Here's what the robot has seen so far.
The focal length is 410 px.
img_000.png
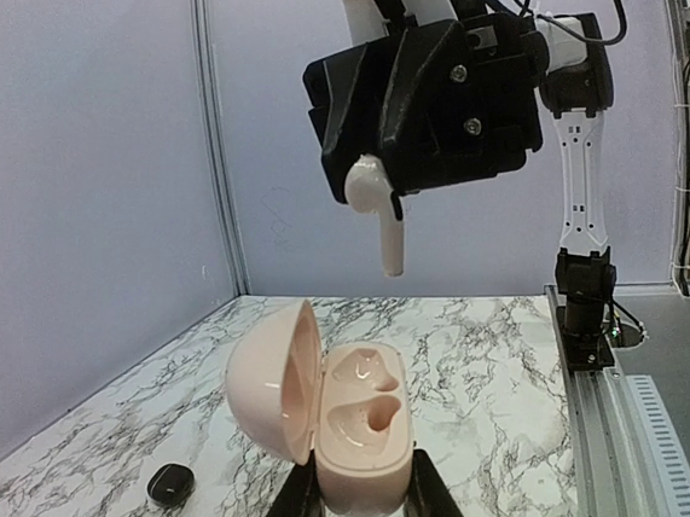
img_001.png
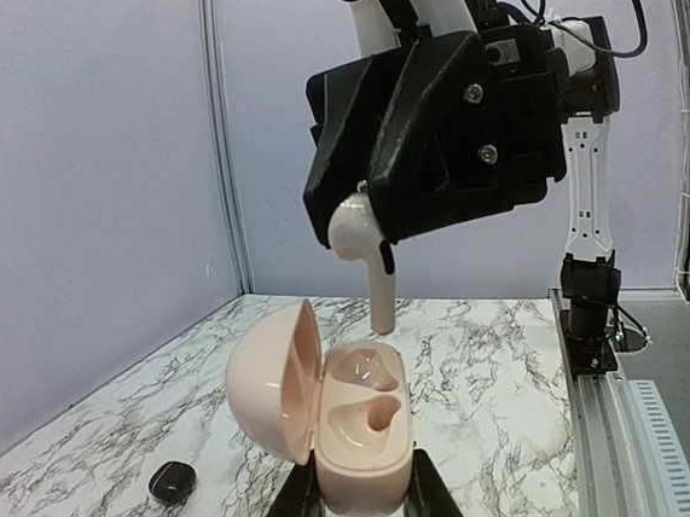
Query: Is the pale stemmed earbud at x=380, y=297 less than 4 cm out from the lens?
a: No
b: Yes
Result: a
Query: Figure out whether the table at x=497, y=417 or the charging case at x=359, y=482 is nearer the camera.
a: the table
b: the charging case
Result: b
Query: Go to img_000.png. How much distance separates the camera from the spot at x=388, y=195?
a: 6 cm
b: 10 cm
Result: b
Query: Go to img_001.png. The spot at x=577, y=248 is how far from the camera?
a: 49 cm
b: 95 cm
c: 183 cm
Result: a
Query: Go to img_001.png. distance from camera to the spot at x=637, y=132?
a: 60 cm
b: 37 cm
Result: a
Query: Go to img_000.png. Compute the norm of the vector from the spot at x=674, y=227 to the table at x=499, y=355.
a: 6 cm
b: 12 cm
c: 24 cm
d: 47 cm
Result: d
